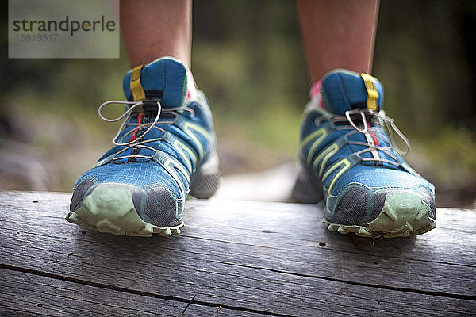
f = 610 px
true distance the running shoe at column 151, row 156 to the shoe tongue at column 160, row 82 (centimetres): 8.2
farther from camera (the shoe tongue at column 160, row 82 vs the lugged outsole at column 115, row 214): shoe tongue
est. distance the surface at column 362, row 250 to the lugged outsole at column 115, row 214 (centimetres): 22.2
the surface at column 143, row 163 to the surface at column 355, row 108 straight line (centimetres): 21.9
